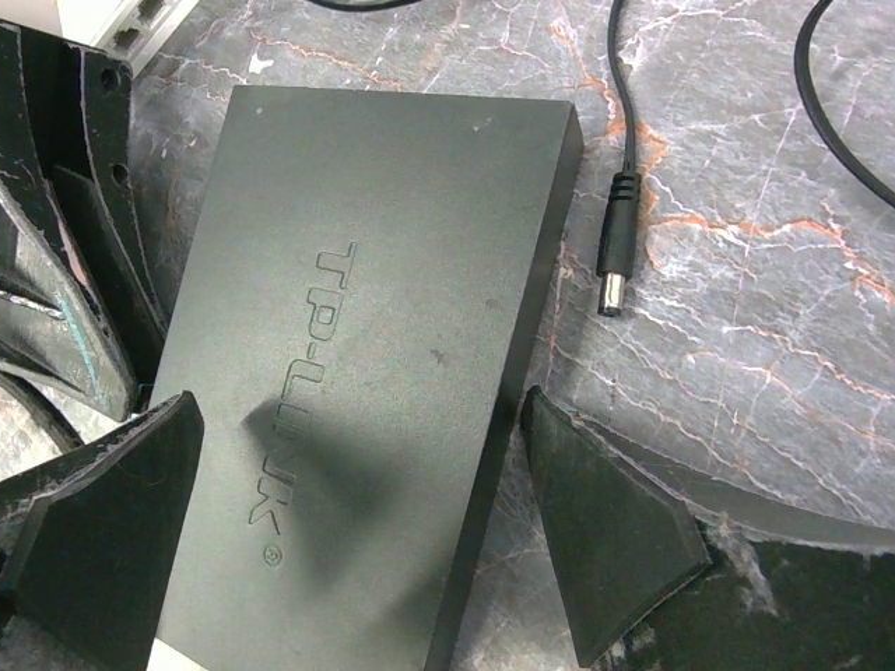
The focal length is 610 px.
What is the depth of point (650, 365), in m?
0.143
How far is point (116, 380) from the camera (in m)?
0.179
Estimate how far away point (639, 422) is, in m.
0.142
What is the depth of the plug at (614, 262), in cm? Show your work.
Actual size ≈ 3.6 cm
Edges: (607, 316), (628, 170)
Size in pixels = √((628 − 607)² + (316 − 170)²) = 148 px
Depth = focal length × actual size ÷ size in pixels = 610 × 3.6 ÷ 148 = 14.8 cm
